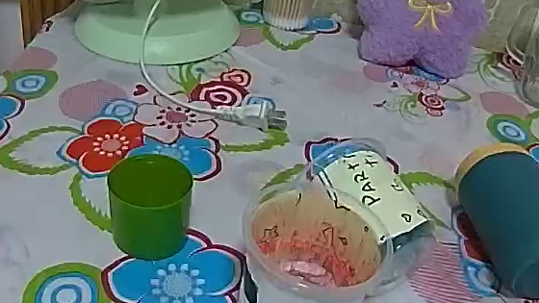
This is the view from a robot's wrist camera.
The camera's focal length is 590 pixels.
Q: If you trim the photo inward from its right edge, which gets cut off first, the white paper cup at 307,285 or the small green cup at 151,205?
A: the white paper cup
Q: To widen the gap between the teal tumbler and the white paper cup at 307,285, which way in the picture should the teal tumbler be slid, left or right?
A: right
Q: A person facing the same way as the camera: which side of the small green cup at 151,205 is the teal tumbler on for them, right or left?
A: right
